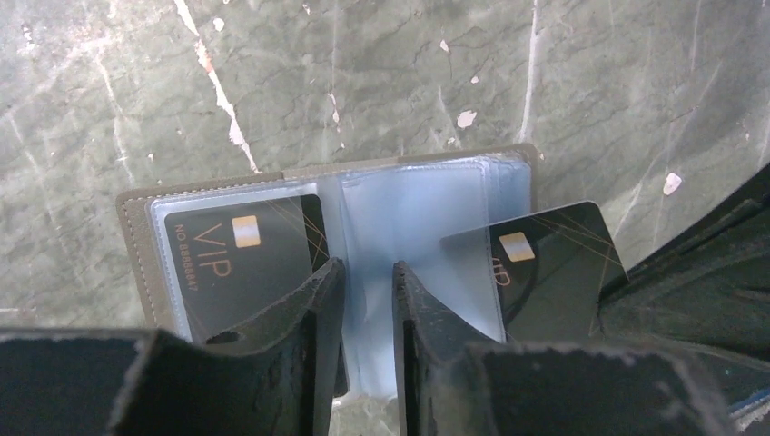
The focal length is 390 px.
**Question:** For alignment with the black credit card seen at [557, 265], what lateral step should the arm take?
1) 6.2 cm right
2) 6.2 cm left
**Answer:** 1)

